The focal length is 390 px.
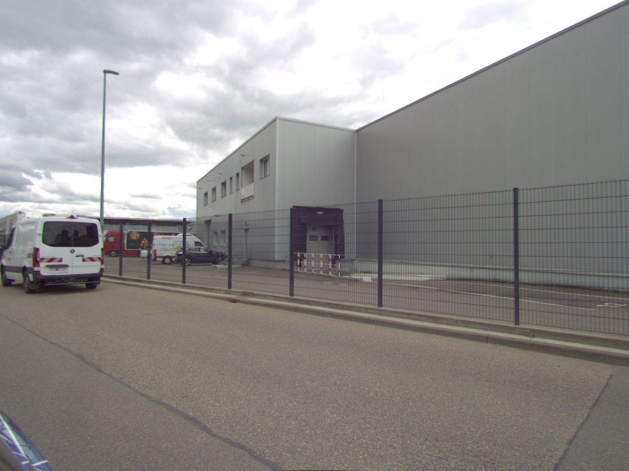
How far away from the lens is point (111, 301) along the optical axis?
10206 mm

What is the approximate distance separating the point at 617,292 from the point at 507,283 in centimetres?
390

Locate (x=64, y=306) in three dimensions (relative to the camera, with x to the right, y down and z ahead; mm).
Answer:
(-6024, 1662, 9534)

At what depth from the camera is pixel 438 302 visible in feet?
32.0

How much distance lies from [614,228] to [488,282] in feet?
17.3

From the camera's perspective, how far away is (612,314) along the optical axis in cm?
824

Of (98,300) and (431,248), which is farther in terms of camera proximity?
(431,248)

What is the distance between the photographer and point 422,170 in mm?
21619

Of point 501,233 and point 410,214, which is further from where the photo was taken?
point 410,214

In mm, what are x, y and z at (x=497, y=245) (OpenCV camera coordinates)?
(8061, 418, 17147)

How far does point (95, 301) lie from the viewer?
33.8ft

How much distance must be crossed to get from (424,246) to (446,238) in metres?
1.61

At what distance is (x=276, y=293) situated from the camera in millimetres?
11236

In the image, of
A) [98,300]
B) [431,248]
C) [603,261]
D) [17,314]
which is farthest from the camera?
[431,248]

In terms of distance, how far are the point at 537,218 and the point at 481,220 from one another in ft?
8.93

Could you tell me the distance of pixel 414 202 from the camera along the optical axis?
22.1 meters

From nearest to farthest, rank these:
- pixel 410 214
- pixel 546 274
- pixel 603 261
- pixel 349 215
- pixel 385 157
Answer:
1. pixel 603 261
2. pixel 546 274
3. pixel 410 214
4. pixel 385 157
5. pixel 349 215

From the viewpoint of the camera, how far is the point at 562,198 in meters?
14.6

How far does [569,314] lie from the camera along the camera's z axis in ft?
26.6

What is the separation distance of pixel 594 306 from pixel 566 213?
208 inches

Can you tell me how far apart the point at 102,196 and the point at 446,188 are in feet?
55.1

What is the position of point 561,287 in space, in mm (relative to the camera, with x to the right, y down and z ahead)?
(9104, 1845, 14319)

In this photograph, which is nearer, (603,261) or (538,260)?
(603,261)
